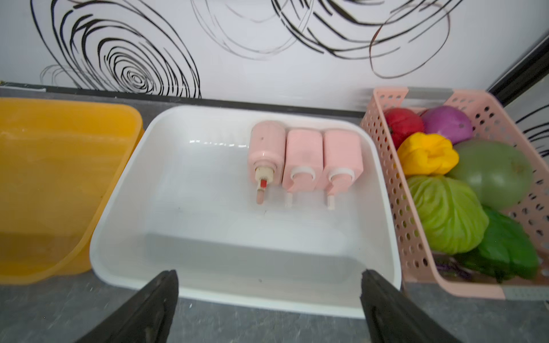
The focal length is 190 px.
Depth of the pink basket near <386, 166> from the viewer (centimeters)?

29.0

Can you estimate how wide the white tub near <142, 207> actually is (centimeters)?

35.3

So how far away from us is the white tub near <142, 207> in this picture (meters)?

0.284

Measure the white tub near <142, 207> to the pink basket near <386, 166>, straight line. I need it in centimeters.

37.1

